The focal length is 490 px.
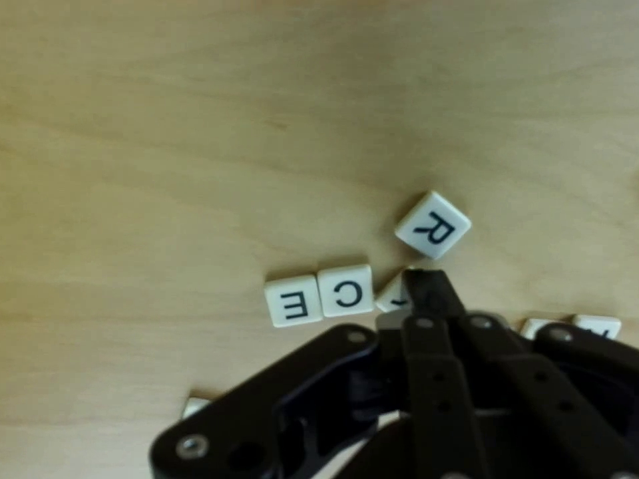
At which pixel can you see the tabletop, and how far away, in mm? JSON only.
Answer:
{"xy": [110, 199], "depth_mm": 154}

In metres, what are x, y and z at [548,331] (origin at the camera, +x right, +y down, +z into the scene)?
(0.057, 0.023, 0.120)

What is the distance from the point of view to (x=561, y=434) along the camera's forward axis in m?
0.079

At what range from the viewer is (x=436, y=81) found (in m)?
0.140

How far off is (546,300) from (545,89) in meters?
0.081

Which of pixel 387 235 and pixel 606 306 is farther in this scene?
pixel 606 306

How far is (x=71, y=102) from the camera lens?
0.456 ft

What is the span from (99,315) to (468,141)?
0.138 meters

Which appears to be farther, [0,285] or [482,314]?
[0,285]

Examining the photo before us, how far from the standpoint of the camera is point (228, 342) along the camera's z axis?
0.184m

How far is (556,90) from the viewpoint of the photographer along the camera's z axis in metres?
0.142

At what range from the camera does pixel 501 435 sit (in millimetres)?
89

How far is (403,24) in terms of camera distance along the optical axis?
13.2cm

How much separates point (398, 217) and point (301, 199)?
0.033 meters

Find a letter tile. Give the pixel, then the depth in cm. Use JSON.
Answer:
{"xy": [394, 294], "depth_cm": 17.4}

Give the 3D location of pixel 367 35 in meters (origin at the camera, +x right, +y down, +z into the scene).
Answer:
(0.013, -0.056, 0.133)

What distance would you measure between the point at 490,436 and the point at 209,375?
0.422 ft

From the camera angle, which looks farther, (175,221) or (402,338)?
(175,221)

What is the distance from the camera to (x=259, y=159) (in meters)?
0.149
